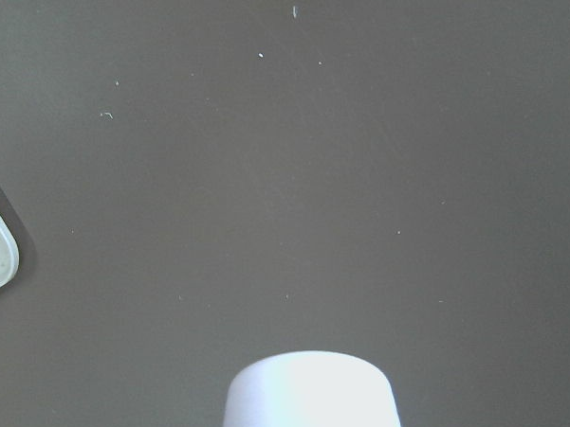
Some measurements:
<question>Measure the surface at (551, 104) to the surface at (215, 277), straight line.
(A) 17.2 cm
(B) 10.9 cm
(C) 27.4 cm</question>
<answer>C</answer>
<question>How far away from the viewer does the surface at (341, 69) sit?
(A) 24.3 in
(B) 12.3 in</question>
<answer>B</answer>
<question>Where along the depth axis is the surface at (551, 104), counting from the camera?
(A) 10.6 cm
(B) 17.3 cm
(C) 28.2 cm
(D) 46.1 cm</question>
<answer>C</answer>
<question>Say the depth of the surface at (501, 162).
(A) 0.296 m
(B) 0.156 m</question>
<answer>A</answer>
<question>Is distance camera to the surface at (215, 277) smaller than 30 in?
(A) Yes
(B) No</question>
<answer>A</answer>
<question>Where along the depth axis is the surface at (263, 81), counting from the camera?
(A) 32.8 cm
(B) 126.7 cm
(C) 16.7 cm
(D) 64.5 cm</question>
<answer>A</answer>
